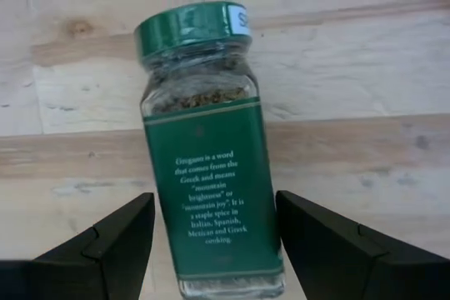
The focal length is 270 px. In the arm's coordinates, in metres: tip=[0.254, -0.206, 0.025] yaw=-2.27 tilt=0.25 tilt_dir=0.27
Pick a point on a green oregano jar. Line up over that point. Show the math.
Green oregano jar: at (209, 150)
Where the gripper would land: (212, 199)
Gap right in the picture ≈ 0.000 m
Gap up in the picture ≈ 0.023 m
Picture right, in the arm's axes = (cos(yaw), sin(yaw)) = (cos(-2.27), sin(-2.27)) = (-0.644, -0.765)
Picture up, in the arm's axes = (-sin(yaw), cos(yaw)) = (0.765, -0.644)
Move = gap right × picture right + gap up × picture up = 0.000 × (-0.644, -0.765) + 0.023 × (0.765, -0.644) = (0.018, -0.015) m
Target = tip + move = (0.254, -0.206) + (0.018, -0.015) = (0.272, -0.221) m
Length of the move = √(0.018² + (-0.015)²) = 0.023 m
Lined up already (within 0.02 m)? 0.023 ≥ 0.02, so no
